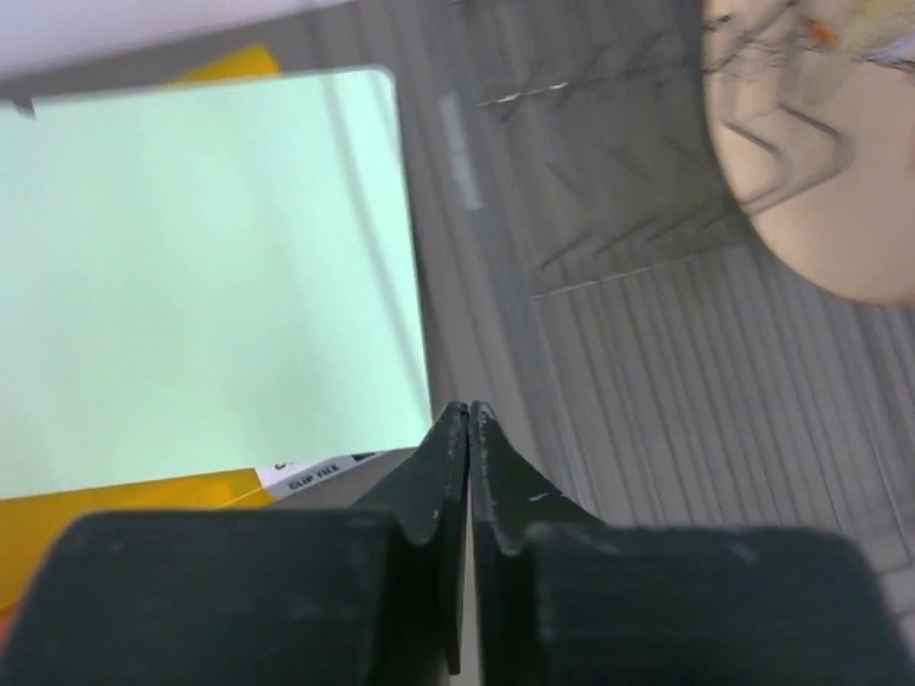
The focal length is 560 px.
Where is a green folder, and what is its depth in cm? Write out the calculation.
Pixel: (210, 299)
Edges: (177, 88), (217, 470)
Size in pixels = √((217 - 177)² + (470 - 88)²) = 384 px
True size ≈ 21.7 cm
Distance = focal length × true size / size in pixels = 560 × 21.7 / 384 = 31.6 cm
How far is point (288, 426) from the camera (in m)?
0.294
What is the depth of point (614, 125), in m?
0.325
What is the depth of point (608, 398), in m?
0.316
